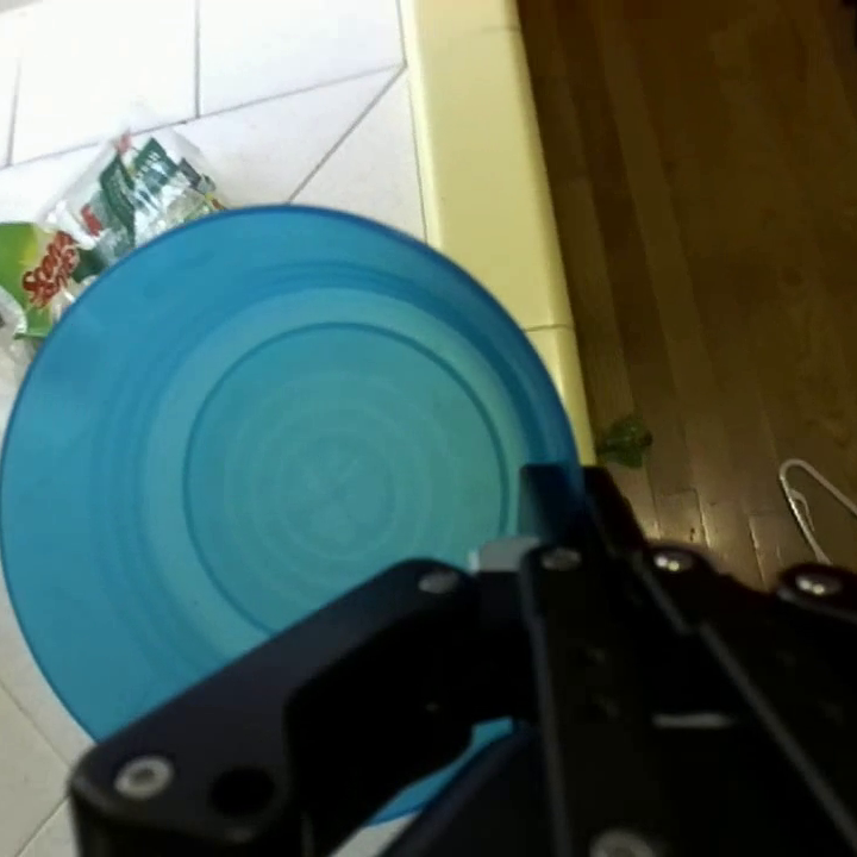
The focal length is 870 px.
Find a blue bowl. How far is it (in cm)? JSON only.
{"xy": [286, 408], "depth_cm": 18.0}
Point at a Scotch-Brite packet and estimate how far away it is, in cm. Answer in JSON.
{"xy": [143, 188], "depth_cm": 41.6}
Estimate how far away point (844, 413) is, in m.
1.195
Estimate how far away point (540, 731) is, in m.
0.088
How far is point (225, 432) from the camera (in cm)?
18.1
